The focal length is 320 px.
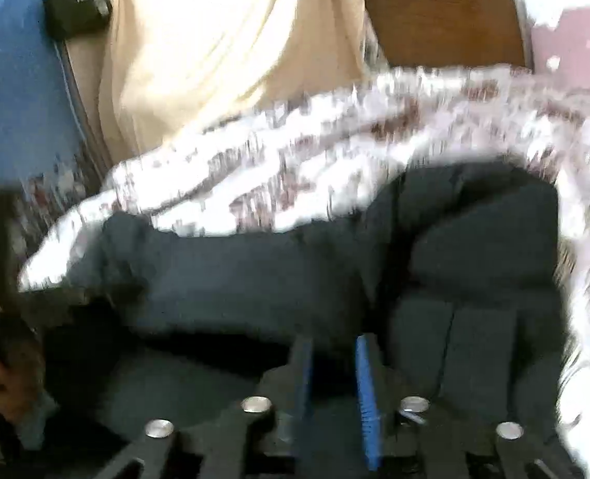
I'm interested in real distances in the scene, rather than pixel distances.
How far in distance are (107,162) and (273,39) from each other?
905mm

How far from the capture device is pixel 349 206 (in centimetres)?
40.1

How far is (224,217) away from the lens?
45.3 centimetres

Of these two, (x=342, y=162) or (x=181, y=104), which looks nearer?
(x=342, y=162)

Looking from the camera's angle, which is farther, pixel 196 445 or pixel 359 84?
pixel 359 84

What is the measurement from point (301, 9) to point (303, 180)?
0.97m

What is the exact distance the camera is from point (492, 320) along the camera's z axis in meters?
0.15

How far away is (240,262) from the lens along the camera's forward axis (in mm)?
206

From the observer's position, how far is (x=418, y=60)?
1.20 m

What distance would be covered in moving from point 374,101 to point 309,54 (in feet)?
1.33

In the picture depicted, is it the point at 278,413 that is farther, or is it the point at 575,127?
the point at 575,127

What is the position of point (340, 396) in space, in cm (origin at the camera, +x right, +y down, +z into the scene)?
(2.2, 7.9, 14.8)

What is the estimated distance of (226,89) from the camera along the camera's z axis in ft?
3.47

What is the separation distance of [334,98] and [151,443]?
113.8cm

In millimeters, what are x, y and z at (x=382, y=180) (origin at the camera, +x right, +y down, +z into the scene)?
(124, -85, 442)

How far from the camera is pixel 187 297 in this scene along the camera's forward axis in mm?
188

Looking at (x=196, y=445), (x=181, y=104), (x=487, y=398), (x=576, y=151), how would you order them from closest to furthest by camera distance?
(x=196, y=445) → (x=487, y=398) → (x=576, y=151) → (x=181, y=104)

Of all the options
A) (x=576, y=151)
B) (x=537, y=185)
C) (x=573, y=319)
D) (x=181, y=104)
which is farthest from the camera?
(x=181, y=104)

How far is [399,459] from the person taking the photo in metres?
0.06

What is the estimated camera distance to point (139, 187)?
0.59m

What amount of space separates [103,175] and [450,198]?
144.9cm

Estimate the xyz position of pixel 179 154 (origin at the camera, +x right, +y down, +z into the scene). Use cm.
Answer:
(-28.2, -20.6, 72.7)

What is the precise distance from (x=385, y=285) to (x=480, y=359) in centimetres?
7.7
